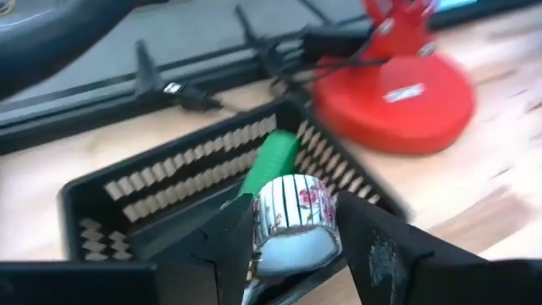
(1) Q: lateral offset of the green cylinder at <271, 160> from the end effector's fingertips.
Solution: left 1.1 cm
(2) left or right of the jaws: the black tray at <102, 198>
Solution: left
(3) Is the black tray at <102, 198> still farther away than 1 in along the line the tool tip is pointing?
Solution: yes
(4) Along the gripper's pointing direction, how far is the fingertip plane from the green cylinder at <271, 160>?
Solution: ~6.4 cm
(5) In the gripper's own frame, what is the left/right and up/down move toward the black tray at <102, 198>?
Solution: left 11.1 cm, down 2.4 cm
